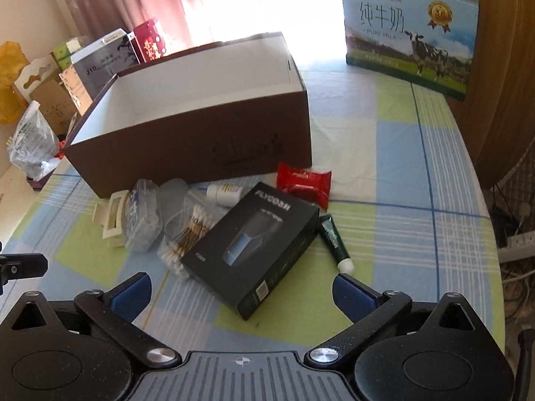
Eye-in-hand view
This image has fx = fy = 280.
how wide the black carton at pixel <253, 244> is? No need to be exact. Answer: 9 centimeters
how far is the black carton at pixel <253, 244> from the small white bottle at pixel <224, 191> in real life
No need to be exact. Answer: 10 centimeters
